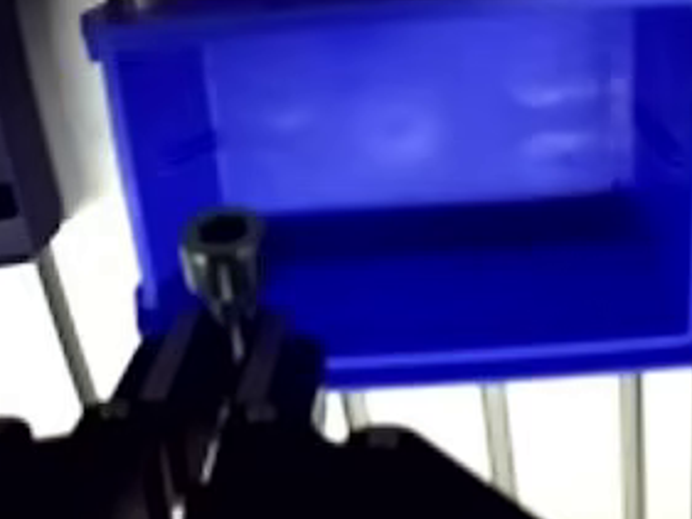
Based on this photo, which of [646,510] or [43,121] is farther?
[646,510]

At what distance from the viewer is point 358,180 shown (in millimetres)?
306

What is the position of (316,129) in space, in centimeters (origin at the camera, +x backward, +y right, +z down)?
(-30.0, -1.0, -4.2)

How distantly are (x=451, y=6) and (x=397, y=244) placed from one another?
105mm

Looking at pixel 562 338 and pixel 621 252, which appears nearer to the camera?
pixel 562 338

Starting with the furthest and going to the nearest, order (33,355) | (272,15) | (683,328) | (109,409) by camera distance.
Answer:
(33,355), (683,328), (272,15), (109,409)

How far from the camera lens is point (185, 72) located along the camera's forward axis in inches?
11.27

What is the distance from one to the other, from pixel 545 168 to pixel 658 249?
0.047 metres

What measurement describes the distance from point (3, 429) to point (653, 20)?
0.208 metres

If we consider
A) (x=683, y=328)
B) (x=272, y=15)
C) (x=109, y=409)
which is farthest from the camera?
(x=683, y=328)

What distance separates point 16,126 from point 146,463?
186 millimetres

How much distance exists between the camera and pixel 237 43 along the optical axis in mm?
290

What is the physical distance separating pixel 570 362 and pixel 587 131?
8.6 cm

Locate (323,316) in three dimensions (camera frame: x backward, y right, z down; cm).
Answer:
(-27.2, -0.6, 1.6)

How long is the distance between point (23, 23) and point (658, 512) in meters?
0.297

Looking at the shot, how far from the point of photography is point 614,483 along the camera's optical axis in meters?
0.346

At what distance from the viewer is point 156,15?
0.240 meters

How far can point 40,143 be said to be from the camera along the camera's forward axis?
11.93 inches

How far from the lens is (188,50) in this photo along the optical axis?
285mm

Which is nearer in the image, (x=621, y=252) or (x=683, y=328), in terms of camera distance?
(x=683, y=328)

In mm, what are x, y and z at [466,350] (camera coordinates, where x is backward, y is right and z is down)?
(-249, 32, 24)

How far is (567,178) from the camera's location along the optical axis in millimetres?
300

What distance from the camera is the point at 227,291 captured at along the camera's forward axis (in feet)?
0.547
